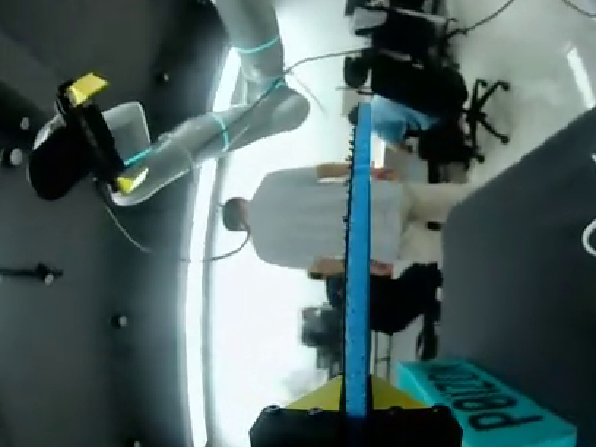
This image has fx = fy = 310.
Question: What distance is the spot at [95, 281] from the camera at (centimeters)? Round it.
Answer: approx. 251 centimeters

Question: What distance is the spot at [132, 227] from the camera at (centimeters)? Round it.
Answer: approx. 308 centimeters

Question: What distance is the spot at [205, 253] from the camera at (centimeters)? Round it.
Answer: approx. 336 centimeters

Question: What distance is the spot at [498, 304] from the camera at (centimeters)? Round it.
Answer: approx. 46 centimeters

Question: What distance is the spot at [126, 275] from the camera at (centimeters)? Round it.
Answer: approx. 296 centimeters

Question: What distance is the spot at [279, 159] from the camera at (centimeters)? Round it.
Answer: approx. 345 centimeters

